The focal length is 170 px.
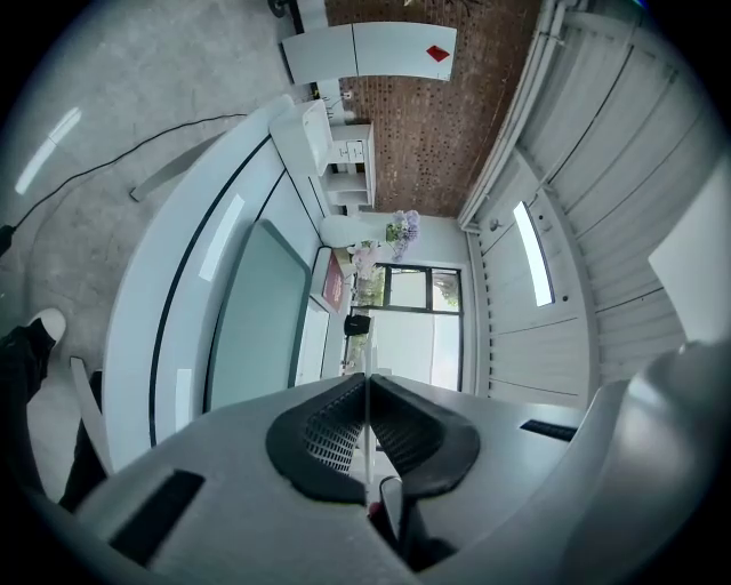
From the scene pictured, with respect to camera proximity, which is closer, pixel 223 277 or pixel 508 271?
pixel 223 277

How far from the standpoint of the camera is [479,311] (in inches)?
105.71

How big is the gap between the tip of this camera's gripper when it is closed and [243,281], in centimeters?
23.8

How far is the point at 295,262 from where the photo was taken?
383 millimetres

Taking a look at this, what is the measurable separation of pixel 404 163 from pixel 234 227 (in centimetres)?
311.8

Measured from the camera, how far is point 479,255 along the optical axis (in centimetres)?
302.8

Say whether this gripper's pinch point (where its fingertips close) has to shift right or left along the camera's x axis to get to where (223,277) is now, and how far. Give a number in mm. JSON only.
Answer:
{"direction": "left", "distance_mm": 197}

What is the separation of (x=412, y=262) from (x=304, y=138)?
3.287 m

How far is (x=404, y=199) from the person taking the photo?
315.2 centimetres

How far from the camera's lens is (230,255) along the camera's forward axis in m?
0.198

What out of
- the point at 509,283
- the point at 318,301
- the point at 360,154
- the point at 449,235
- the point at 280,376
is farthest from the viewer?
the point at 449,235

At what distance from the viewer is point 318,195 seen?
0.463m

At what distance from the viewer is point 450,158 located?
2.200 m

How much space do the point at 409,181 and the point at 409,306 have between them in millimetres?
2338

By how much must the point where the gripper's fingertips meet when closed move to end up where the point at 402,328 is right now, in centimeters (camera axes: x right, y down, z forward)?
(67.0, 66.6, 300.7)

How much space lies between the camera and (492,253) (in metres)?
2.655

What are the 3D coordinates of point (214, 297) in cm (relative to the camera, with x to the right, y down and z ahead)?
(-19.2, 1.0, 17.6)

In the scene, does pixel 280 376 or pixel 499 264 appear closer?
pixel 280 376

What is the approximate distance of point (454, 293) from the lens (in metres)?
3.248

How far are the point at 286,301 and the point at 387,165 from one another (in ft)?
10.022

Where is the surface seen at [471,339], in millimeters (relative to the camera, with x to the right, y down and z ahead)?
(1831, 875, 2672)

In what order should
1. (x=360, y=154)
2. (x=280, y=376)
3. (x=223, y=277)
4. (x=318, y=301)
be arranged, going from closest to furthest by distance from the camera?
(x=223, y=277) → (x=280, y=376) → (x=318, y=301) → (x=360, y=154)

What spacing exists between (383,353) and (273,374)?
2902 mm

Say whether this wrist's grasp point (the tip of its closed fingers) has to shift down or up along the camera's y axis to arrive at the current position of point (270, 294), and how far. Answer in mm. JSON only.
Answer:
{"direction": "up", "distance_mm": 45}

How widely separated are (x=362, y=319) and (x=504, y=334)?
2305 millimetres

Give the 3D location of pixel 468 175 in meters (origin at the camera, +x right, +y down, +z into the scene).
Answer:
(1.784, -1.994, 2.407)

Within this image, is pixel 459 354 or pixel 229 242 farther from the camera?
pixel 459 354
